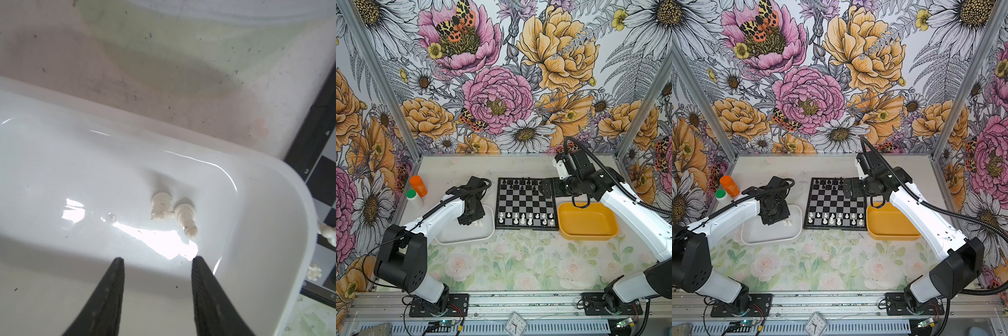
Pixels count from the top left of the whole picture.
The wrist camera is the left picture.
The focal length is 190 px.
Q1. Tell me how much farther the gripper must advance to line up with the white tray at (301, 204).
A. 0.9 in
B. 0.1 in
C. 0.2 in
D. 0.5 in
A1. A

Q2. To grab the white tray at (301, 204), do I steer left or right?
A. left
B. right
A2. B

